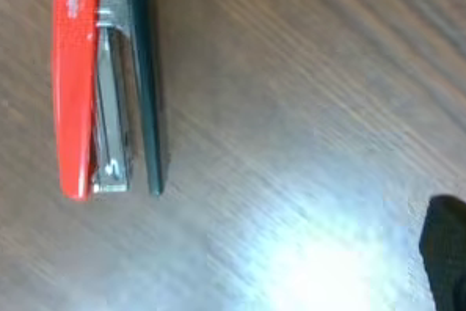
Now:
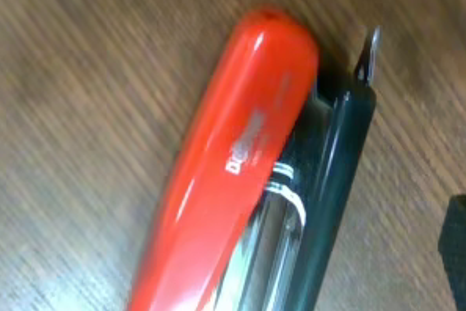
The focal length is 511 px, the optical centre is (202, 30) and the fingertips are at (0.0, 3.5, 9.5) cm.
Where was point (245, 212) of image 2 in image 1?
[91, 42]
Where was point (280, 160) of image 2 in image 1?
[99, 5]
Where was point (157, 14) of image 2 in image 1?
out of view
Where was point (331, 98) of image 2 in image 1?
out of view
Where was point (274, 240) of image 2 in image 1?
[120, 55]
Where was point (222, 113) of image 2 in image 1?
out of view
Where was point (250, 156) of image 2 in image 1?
[78, 6]
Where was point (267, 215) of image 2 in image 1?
[108, 41]
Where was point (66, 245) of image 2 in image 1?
[29, 97]
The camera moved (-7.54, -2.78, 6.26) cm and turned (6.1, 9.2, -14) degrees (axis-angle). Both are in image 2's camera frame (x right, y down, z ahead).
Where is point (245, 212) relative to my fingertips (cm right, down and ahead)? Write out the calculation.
Same point in image 1: (91, 42)
Lens distortion: small
With the camera's turn undone = (91, 42) rotated by (-6.1, -9.2, 14) degrees = (-5, 59)
Parallax in x = -5 - 245 = -250 px
Pixels from centre = -5 - 202 = -207 px
Depth = (focal length * move right - pixels from centre * move ahead) / parallax = (511 * (-7.54) - (-207) * 6.26) / (-250) = (-3852.94 - (-1295.82)) / (-250) = -2557.12 / (-250) = 10.2 cm
Right of the camera = (x - centre x) * depth / focal length = (245 - 202) * 10.2 / 511 = 0.9 cm
Down from the camera = (y - centre y) * depth / focal length = (212 - 30) * 10.2 / 511 = 3.6 cm
From the fingertips = (right, down, depth) - fingertips = (0.9, 3.6, 10.2) - (0.0, 3.5, 9.5) = (0.9, 0.1, 0.7) cm
Would closing now pinch that exact spot? maybe
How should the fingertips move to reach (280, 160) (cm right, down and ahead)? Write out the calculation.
Same point in image 1: (99, 5)
Lens distortion: small
With the camera's turn undone = (99, 5) rotated by (-6.1, -9.2, 14) degrees = (14, 24)
Parallax in x = 14 - 280 = -266 px
Pixels from centre = 14 - 202 = -188 px
Depth = (focal length * move right - pixels from centre * move ahead) / parallax = (511 * (-7.54) - (-188) * 6.26) / (-266) = (-3852.94 - (-1176.88)) / (-266) = -2676.06 / (-266) = 10.1 cm
Right of the camera = (x - centre x) * depth / focal length = (280 - 202) * 10.1 / 511 = 1.5 cm
Down from the camera = (y - centre y) * depth / focal length = (160 - 30) * 10.1 / 511 = 2.6 cm
From the fingertips = (right, down, depth) - fingertips = (1.5, 2.6, 10.1) - (0.0, 3.5, 9.5) = (1.5, -0.9, 0.6) cm
Would closing now pinch that exact spot? maybe
